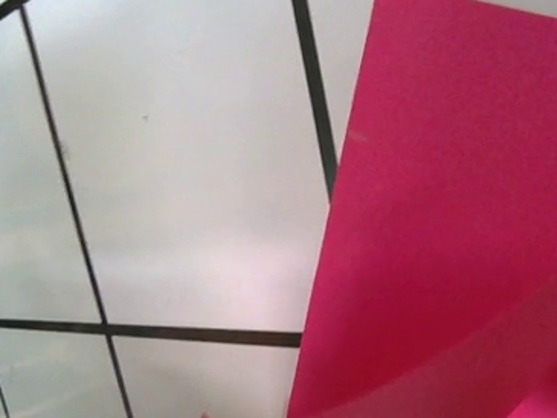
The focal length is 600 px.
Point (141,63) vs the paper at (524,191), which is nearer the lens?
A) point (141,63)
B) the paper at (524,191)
B
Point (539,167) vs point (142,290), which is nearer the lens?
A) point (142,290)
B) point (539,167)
B
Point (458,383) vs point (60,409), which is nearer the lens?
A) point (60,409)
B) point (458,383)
B
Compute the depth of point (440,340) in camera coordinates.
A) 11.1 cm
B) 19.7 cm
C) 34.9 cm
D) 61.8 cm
A
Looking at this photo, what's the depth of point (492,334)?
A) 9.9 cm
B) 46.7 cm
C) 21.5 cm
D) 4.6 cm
A
